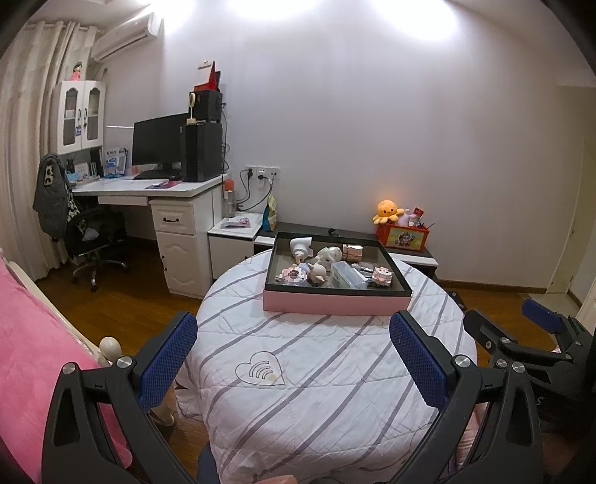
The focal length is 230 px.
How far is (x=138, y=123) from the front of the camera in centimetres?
130.0

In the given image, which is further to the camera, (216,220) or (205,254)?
(216,220)

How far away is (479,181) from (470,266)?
764mm

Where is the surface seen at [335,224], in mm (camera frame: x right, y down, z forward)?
(272, -127, 1651)

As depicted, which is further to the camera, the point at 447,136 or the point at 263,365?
the point at 447,136

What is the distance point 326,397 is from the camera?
254 millimetres

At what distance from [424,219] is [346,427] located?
167.3cm

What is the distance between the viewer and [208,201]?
1322mm

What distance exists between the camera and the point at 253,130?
56.62 inches

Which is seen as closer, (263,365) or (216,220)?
(263,365)

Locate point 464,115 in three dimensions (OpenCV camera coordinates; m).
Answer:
(1.250, -0.947, 1.200)

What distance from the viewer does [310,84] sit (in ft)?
4.194

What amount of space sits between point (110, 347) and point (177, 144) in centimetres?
139.3

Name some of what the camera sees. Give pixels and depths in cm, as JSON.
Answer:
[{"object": "black monitor", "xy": [157, 144], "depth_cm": 135.8}, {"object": "striped tabletop", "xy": [333, 374], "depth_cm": 29.1}]

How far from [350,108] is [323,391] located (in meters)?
1.543

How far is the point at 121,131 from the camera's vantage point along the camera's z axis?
1494mm

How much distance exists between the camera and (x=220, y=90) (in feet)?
4.361

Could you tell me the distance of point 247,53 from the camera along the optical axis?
3.942 ft
